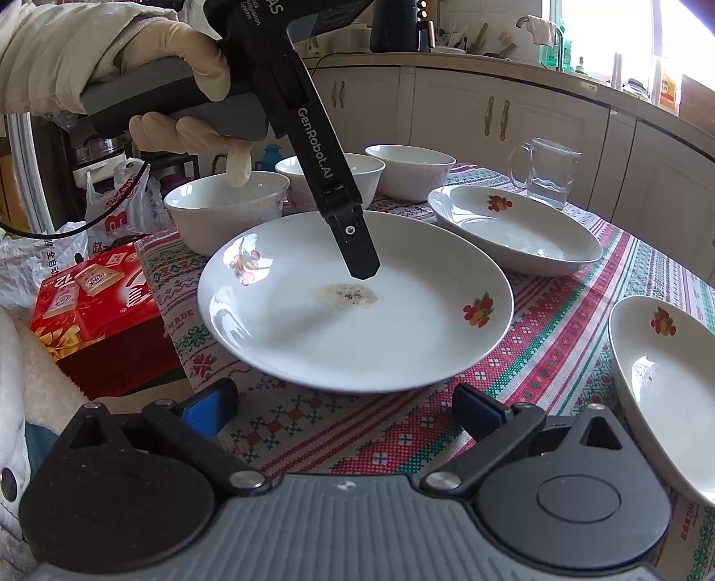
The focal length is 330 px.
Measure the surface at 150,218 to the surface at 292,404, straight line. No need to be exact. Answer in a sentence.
The Euclidean distance from the surface at 150,218 to the surface at 292,404 measures 117 centimetres.
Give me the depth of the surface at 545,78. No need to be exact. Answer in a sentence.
The surface at 545,78 has a depth from the camera of 67 centimetres.
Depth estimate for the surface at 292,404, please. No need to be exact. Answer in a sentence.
The camera is separated from the surface at 292,404 by 15 centimetres.
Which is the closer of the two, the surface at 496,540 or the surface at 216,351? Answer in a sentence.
Comparing how far the surface at 496,540 and the surface at 216,351 are from the camera, the nearer is the surface at 496,540.
